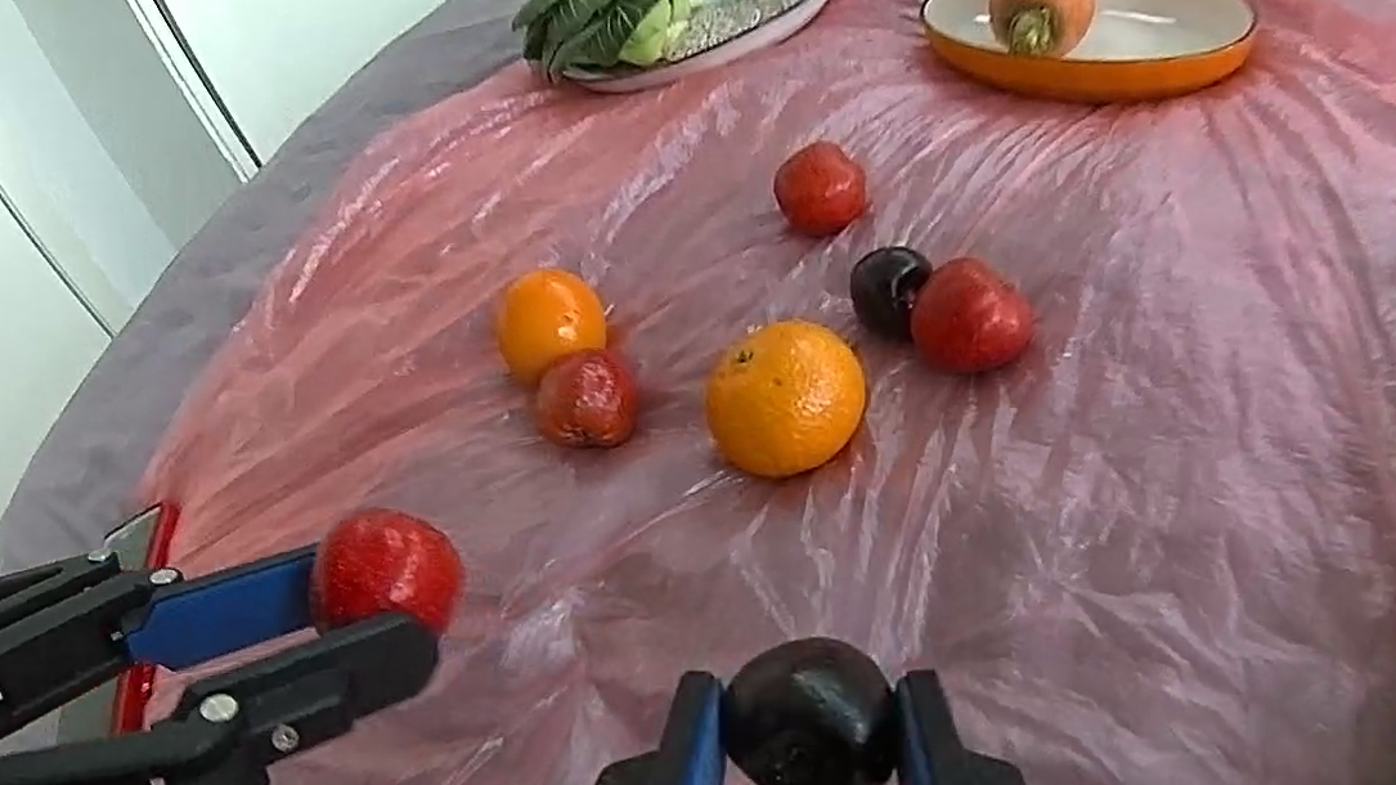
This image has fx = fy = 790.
Please report the distance between the lens and the red fruit located at x=376, y=563.
=> roughly 14 cm
Would you mind estimating how wide the smooth orange located at x=782, y=407 is?
=> roughly 4 cm
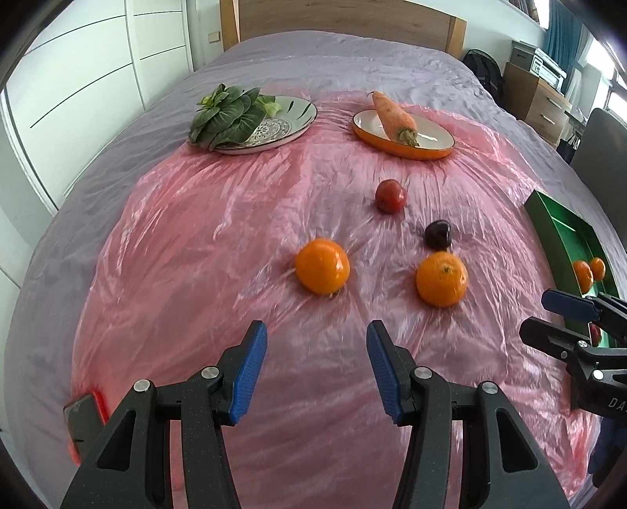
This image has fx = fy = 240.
Please report the distance between the lens and the large orange located at x=323, y=267.
=> roughly 17 cm
Would you mind estimating how wide the large orange located at x=323, y=267 is?
=> roughly 4 cm
